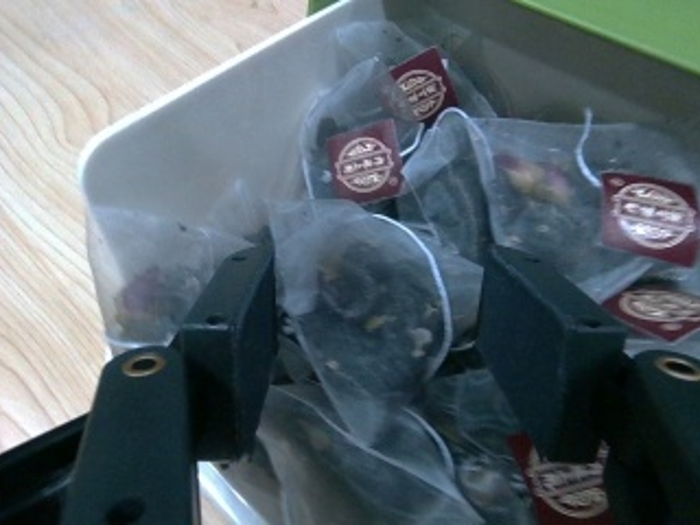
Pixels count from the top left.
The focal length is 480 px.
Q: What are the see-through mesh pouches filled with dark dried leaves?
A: Tea bags
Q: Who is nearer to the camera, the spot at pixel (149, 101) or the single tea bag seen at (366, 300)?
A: the single tea bag seen at (366, 300)
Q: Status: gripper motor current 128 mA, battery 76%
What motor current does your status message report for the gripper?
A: 128 mA
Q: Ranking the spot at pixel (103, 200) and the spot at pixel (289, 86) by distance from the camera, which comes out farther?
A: the spot at pixel (289, 86)
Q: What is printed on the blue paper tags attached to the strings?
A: The paper tags are dark red rather than blue, and they have a pale round logo printed on them.
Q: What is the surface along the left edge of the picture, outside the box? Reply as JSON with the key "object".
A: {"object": "light wooden surface"}
